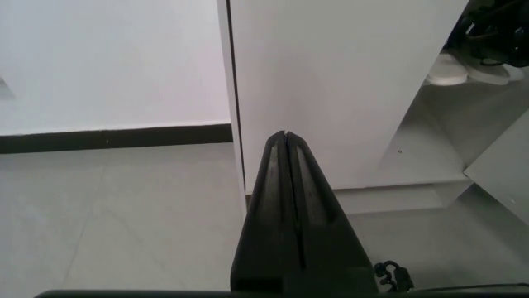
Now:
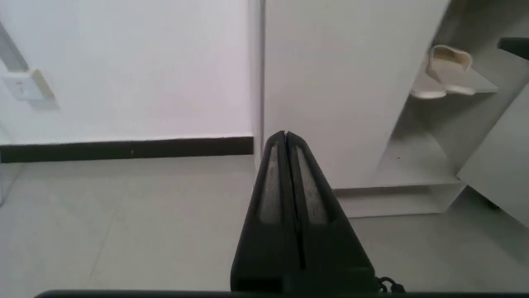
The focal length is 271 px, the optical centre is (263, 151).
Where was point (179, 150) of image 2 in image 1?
[159, 139]
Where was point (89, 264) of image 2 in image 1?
[61, 270]
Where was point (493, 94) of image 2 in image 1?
[518, 83]
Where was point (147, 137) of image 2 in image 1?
[121, 126]
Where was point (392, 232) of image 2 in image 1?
[389, 231]
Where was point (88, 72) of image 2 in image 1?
[40, 54]
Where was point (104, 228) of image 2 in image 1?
[77, 229]
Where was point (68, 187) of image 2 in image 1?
[37, 182]
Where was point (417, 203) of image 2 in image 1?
[419, 198]
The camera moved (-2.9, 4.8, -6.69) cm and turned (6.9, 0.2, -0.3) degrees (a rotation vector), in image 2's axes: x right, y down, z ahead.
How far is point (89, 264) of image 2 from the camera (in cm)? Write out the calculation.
Match in image 1: (61, 270)
Lens distortion: small
Corrected for the turn = (61, 270) rotated by (-6.9, -0.2, 0.3) degrees = (46, 311)
Shift in y = 311 − 264 = 47 px
Pixels from centre = 311 − 151 = 160 px
Depth = (focal length × move down − pixels from centre × move ahead) ÷ shift = (271 × 4.8 − 160 × (-6.69)) ÷ 47 = (1300.8 − (-1070.4)) ÷ 47 = 2371.2 ÷ 47 = 50.5 cm
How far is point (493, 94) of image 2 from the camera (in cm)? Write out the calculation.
Match in image 1: (518, 83)
Lens distortion: small
Corrected for the turn = (518, 83) rotated by (-6.9, -0.2, 0.3) degrees = (511, 118)
Shift in y = 118 − 94 = 24 px
Pixels from centre = 118 − 151 = -33 px
Depth = (focal length × move down − pixels from centre × move ahead) ÷ shift = (271 × 4.8 − (-33) × (-6.69)) ÷ 24 = (1300.8 − 220.77) ÷ 24 = 1080.03 ÷ 24 = 45.0 cm
